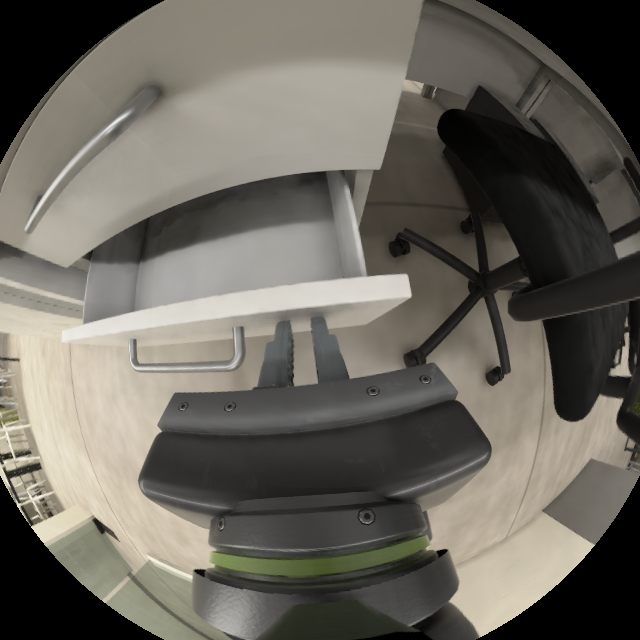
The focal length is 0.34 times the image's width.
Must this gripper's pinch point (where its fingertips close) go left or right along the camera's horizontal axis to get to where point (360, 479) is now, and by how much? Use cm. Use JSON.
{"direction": "right", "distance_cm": 2.4}

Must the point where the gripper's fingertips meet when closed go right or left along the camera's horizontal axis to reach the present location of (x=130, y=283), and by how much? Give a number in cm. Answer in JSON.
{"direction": "left", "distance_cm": 30.6}

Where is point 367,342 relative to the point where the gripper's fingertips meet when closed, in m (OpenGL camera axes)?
(0.146, -0.055, -0.419)

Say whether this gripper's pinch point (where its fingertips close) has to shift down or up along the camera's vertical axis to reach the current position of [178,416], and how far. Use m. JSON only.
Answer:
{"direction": "down", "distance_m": 0.028}

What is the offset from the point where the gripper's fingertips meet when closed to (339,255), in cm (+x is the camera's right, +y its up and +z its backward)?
(3.9, 9.1, -10.5)

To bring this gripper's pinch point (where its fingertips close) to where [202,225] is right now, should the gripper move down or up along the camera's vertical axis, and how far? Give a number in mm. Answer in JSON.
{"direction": "up", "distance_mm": 158}

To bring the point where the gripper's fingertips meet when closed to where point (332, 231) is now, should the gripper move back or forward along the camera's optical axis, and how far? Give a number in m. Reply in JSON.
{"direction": "forward", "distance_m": 0.110}

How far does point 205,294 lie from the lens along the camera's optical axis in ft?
0.876

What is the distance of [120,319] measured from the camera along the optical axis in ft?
0.416

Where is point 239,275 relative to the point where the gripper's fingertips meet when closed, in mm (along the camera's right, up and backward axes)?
(-94, 67, -106)

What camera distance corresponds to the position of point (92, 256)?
17.1cm

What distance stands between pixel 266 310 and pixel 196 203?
12.39 inches

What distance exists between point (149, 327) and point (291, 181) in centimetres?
28.9

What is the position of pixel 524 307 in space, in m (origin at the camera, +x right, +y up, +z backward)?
(0.208, 0.013, -0.147)

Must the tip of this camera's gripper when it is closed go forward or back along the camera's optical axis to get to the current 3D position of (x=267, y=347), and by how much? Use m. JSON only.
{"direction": "back", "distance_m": 0.038}

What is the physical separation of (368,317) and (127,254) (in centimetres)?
38.9

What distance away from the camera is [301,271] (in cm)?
26.7

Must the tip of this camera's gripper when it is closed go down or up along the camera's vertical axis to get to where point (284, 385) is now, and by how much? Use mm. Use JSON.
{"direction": "down", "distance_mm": 22}

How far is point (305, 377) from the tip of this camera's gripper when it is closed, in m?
0.439

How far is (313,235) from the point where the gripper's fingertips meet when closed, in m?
0.164
